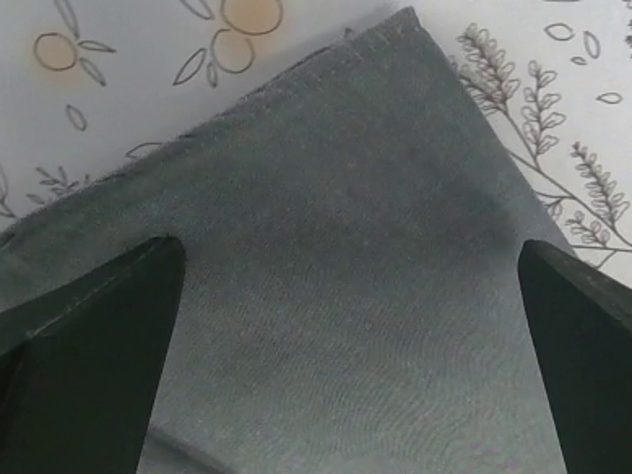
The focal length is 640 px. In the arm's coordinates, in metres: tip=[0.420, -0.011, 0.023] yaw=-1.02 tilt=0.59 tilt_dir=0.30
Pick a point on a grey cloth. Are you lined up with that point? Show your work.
Grey cloth: pixel (351, 408)
Going straight down, the gripper lands at: (345, 245)
Offset right in the picture ≈ 0.001 m
Offset up in the picture ≈ -0.048 m
Picture right, in the arm's axes = (cos(yaw), sin(yaw)) = (cos(-1.02), sin(-1.02)) = (0.523, -0.852)
Picture up, in the arm's axes = (-sin(yaw), cos(yaw)) = (0.852, 0.523)
Move = offset right · picture right + offset up · picture up = 0.001 · (0.523, -0.852) + (-0.048) · (0.852, 0.523) = (-0.040, -0.026) m
Target = tip + move = (0.420, -0.011) + (-0.040, -0.026) = (0.380, -0.037) m
Length of the move = √((-0.040)² + (-0.026)²) = 0.048 m
Lined up (within 0.02 m)? 0.048 ≥ 0.02, so no
